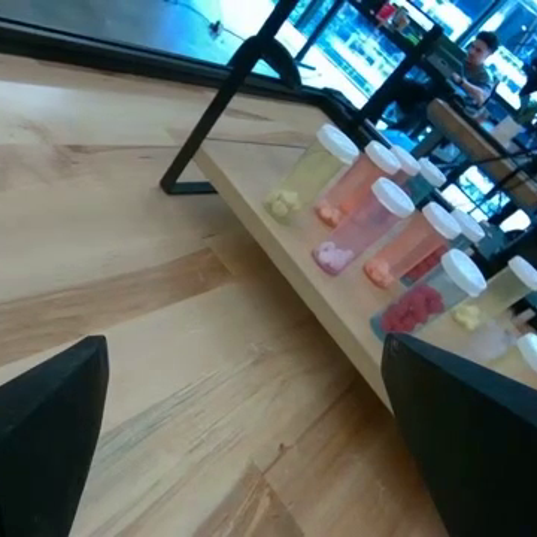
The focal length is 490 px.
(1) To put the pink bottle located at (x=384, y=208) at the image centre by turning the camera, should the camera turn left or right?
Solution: right
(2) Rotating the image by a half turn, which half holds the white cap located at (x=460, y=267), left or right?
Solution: left
